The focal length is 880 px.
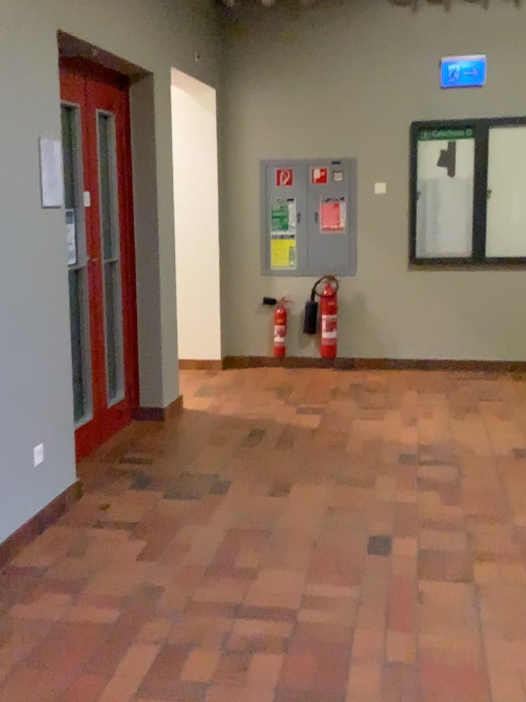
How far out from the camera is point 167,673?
2.72 meters

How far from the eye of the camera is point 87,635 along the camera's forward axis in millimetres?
2944

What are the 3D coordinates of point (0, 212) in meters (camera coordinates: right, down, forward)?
(-1.03, -0.54, 3.42)

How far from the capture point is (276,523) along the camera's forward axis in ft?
13.0

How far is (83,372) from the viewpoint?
4.58m

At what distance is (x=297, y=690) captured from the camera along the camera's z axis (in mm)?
2629

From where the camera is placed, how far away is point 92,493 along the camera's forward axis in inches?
172

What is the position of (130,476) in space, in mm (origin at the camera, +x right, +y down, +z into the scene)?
(-697, 657, 4649)

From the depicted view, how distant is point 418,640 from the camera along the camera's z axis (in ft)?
9.58

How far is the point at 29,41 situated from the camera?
363 cm

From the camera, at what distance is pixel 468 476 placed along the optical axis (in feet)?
14.9
